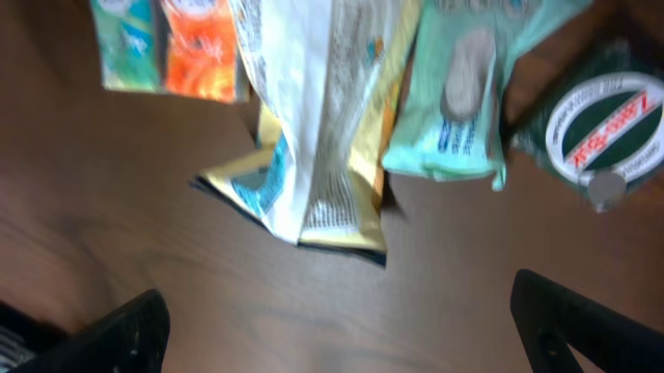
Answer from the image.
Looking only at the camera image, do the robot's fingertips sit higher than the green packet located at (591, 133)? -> No.
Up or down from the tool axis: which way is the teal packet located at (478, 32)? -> It's up.
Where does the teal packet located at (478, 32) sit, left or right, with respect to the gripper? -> Right, as far as I can tell.
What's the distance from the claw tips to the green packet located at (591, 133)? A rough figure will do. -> 7 inches, roughly.
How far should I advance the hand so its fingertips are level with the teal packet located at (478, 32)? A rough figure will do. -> That'd be 4 inches.
